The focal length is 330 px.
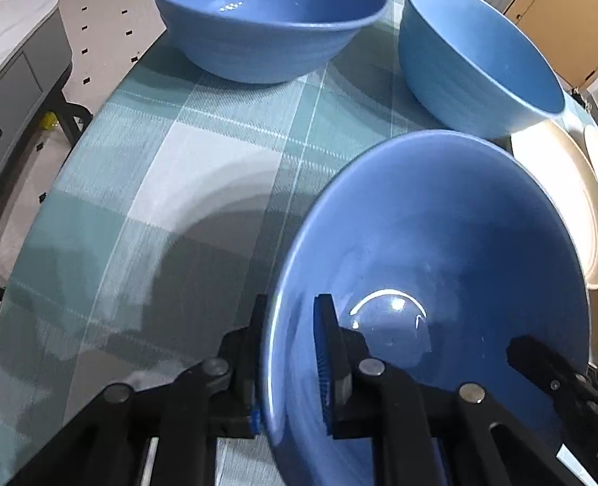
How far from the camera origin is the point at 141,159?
0.18 meters

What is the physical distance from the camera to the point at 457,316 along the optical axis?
0.17 meters

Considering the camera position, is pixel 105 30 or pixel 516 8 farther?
pixel 516 8

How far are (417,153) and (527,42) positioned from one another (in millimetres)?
232

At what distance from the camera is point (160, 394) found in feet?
0.23

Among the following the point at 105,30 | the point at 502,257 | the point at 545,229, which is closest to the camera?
the point at 545,229

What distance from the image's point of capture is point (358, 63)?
0.825 ft

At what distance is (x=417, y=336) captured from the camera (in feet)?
0.56

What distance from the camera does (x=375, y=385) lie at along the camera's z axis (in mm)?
72

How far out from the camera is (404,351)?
170 mm

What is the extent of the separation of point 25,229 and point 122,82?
0.55 metres

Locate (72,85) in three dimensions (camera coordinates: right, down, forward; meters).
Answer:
(-0.590, -0.396, 0.626)

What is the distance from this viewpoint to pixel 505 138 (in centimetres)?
25.6

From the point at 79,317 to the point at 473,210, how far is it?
0.21 meters

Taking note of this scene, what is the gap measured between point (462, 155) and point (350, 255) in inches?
2.75

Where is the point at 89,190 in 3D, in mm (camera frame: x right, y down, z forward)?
(-126, -29, 165)

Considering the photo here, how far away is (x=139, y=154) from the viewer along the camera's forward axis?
180 millimetres

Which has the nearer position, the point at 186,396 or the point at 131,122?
the point at 186,396

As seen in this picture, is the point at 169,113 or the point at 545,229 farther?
the point at 169,113

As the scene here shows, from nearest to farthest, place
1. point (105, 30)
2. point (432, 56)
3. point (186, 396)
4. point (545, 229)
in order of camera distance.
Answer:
point (186, 396), point (545, 229), point (432, 56), point (105, 30)

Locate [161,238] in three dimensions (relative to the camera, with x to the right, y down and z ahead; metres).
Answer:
(-0.075, -0.002, 0.169)

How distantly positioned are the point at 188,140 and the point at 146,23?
0.91 metres

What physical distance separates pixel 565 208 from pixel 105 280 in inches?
14.83
